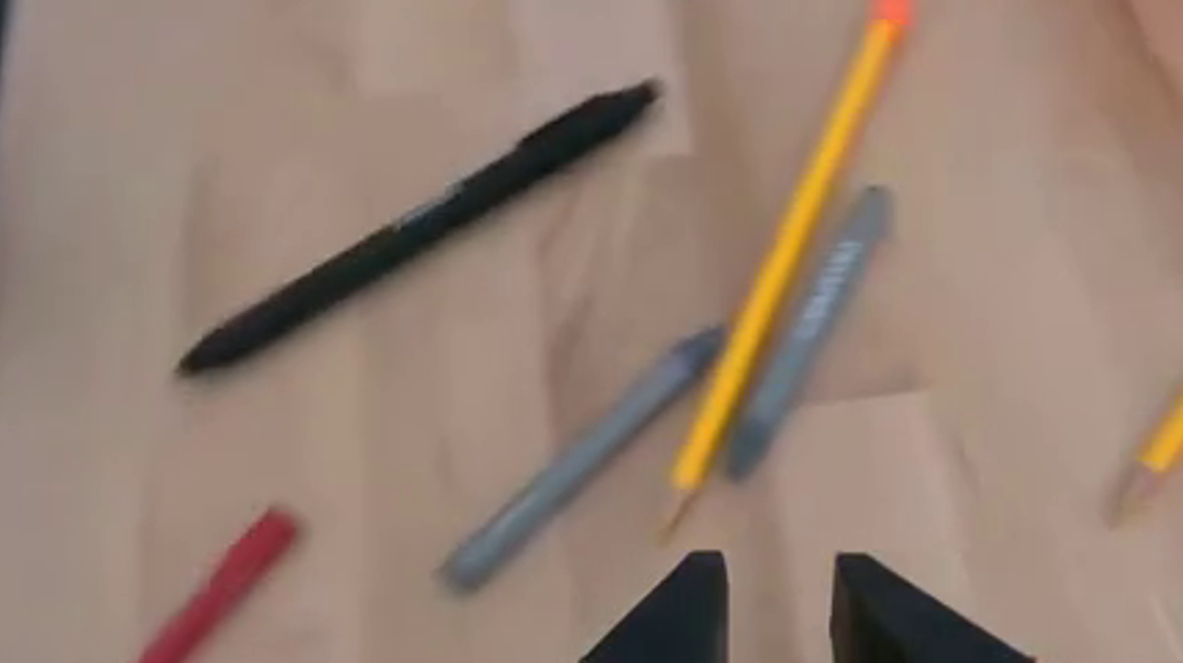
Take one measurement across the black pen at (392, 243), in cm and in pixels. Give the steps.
Actual span: about 14.4 cm
Edge pixels: (180, 370), (657, 85)
Span in the image = sqrt((657 - 180)^2 + (370 - 85)^2) = 556 px
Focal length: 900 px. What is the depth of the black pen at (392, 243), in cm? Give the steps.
Depth = focal length * actual span / span in the image = 900 * 14.4 / 556 = 23.3 cm
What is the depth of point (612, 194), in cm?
24.2
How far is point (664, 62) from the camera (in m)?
0.258
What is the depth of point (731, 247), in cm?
23.7
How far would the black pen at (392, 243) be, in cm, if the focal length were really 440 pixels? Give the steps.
Depth = focal length * actual span / span in the image = 440 * 14.4 / 556 = 11.4 cm
